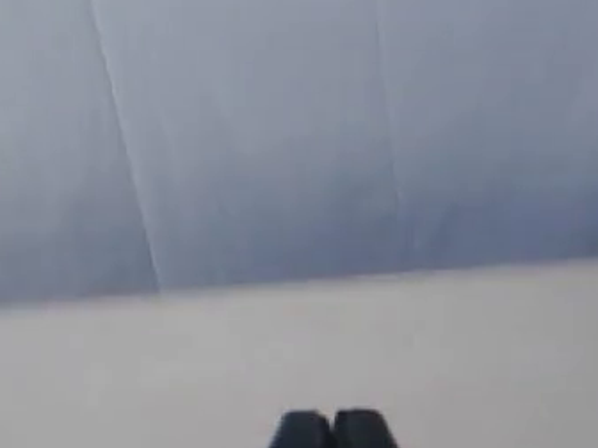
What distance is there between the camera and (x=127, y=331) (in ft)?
2.24

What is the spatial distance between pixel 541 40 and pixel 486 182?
132 mm

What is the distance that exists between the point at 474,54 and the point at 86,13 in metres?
0.34

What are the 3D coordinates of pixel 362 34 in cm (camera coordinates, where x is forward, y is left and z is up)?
(74.7, -5.4, 16.1)

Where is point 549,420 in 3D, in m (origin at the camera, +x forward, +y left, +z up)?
(0.504, -0.146, -0.115)

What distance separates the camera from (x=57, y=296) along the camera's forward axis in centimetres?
89.0

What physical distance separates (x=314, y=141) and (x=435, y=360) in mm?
277

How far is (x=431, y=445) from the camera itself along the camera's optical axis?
495mm

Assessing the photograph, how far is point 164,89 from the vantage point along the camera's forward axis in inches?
31.20

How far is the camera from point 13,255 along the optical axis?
88.0cm

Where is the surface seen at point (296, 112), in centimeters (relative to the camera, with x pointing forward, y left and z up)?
(78.2, 0.2, 9.9)

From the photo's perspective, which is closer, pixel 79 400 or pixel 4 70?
pixel 79 400

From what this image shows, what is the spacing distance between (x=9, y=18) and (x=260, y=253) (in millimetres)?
304

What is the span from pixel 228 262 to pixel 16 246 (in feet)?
0.69

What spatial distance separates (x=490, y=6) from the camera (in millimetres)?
723

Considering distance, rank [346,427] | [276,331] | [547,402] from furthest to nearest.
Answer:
[276,331]
[547,402]
[346,427]

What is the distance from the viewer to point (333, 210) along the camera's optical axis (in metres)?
0.81

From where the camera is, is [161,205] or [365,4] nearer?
[365,4]

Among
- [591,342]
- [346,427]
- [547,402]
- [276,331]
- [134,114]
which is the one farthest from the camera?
[134,114]

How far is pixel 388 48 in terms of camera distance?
2.455 feet

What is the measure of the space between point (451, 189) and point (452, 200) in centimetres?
1.0

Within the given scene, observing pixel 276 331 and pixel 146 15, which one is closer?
pixel 276 331

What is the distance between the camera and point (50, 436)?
0.56 m
